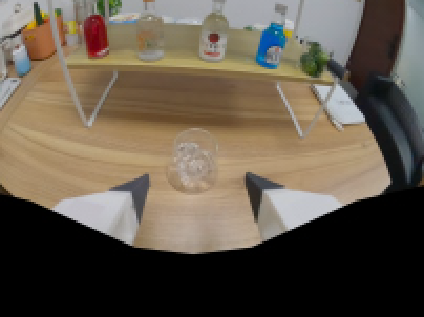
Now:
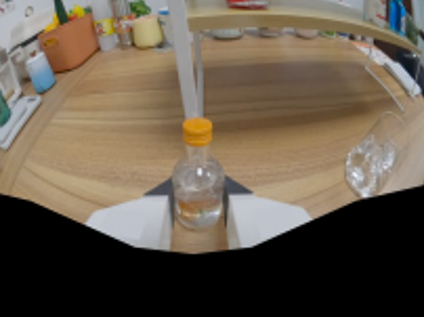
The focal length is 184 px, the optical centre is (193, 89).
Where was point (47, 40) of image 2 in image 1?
[27, 36]
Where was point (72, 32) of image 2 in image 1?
[45, 32]
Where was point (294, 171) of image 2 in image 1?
[131, 147]
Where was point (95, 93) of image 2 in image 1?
[53, 81]
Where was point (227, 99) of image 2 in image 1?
[121, 96]
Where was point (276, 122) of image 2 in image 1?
[139, 116]
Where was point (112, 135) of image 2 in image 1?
[54, 109]
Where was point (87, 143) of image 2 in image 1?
[42, 113]
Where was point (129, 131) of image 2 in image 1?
[63, 108]
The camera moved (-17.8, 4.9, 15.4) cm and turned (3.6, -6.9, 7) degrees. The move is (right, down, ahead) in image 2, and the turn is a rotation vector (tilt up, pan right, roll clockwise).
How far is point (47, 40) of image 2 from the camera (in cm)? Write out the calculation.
Same point in image 1: (27, 36)
Lens distortion: too large to triangulate
Estimated depth ≈ 41.8 cm
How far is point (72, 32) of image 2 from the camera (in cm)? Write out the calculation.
Same point in image 1: (45, 32)
Lens distortion: too large to triangulate
Estimated depth ≈ 44.1 cm
